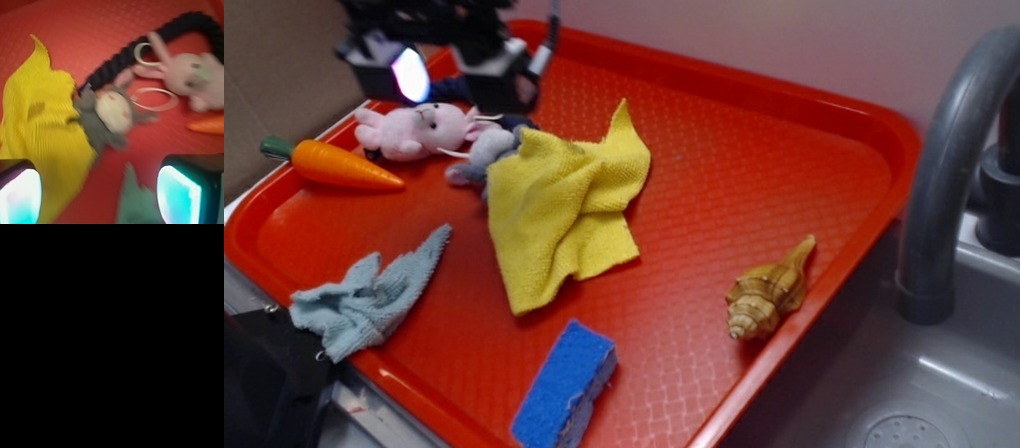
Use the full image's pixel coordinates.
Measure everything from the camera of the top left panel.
How far does the camera sit from pixel <211, 90>?

0.155 m

What's the distance between pixel <211, 90> and pixel <74, 25>?

0.163 m

Depth of pixel <40, 78> from the viewer?

0.161 m

What depth would a depth sensor at the camera report for pixel <146, 130>?

0.171 m

